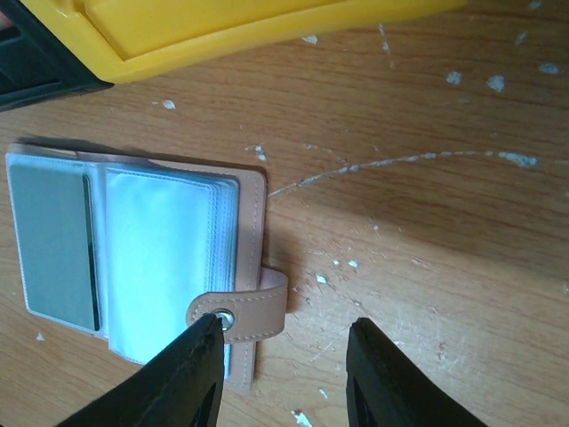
Give the depth of the surface at [29, 242] relative to the camera. (in m) Format: JSON
Answer:
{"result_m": 0.189}
What's farther from the viewpoint: the surface at [381, 98] or the surface at [293, 293]? Format: JSON
Answer:
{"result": "surface at [293, 293]"}
Q: distance between the surface at [271, 410] and the surface at [209, 381]? (in m) Format: JSON
Answer:
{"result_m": 0.102}
Let me check the distance from the surface at [302, 64] to the surface at [381, 98]. (in m) Format: JSON
Answer:
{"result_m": 0.032}
Under 0.16 m from the camera, the surface at [209, 381]? Format: JSON
Answer:
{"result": true}
What's the depth of the surface at [397, 174] in this frame? (in m) Format: JSON
Answer:
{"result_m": 0.124}
